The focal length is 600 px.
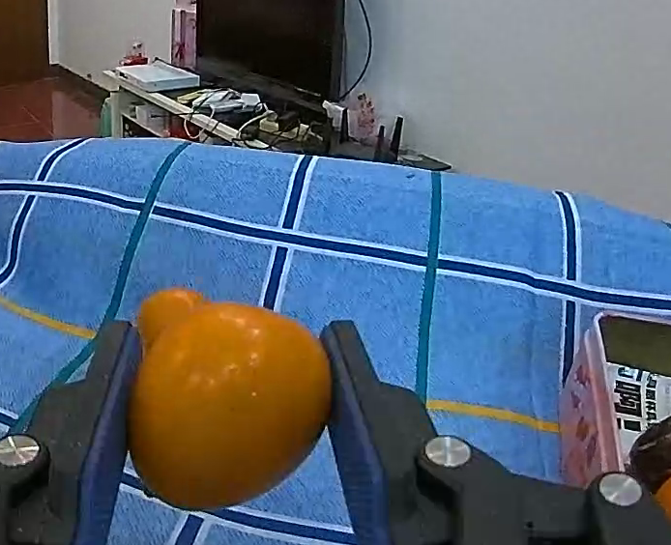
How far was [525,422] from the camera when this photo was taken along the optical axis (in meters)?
0.260

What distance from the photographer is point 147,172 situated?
1.092ft

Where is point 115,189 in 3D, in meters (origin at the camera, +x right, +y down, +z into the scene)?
(-0.126, -0.046, 0.324)

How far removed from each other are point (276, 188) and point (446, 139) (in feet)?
4.458

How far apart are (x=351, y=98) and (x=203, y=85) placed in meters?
0.659

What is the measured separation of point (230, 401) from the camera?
3.69 inches

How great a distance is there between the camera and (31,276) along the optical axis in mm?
303

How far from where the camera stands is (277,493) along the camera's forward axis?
213 mm

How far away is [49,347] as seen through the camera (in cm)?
26.3

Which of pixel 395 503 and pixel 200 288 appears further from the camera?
pixel 200 288

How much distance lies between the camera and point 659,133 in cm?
115.8

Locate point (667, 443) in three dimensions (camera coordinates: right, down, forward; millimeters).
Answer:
(136, 72, 206)

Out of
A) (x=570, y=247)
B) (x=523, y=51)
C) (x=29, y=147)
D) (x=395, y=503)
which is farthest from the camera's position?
(x=523, y=51)

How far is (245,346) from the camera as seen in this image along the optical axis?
9.8 centimetres

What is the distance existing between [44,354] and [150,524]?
4.41 inches

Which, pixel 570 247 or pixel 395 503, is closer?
pixel 395 503

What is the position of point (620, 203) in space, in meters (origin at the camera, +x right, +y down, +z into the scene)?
(0.675, -0.137, 1.278)

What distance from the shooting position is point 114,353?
98 millimetres

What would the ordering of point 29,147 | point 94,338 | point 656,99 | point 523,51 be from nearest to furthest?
point 94,338
point 29,147
point 656,99
point 523,51

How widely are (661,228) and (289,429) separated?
30.7 centimetres

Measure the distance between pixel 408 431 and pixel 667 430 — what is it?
18.0 centimetres

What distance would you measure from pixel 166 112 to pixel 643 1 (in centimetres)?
163.1

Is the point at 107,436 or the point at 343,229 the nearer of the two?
the point at 107,436
